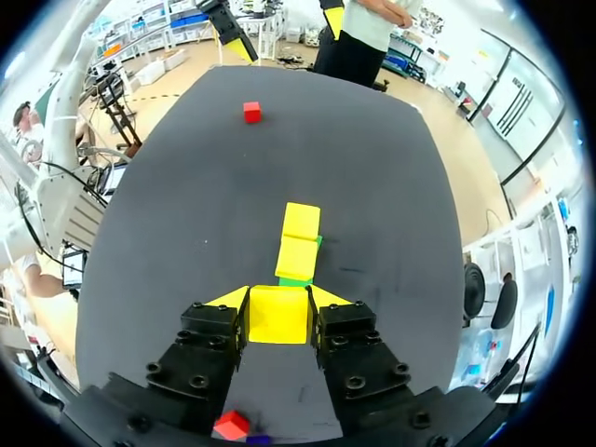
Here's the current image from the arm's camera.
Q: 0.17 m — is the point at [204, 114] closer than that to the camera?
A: No
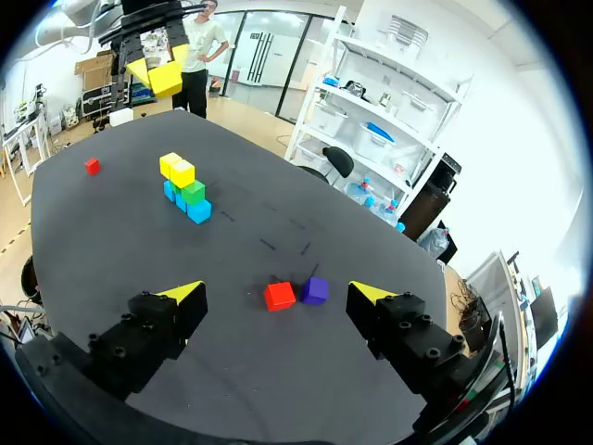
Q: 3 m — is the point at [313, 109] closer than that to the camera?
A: Yes
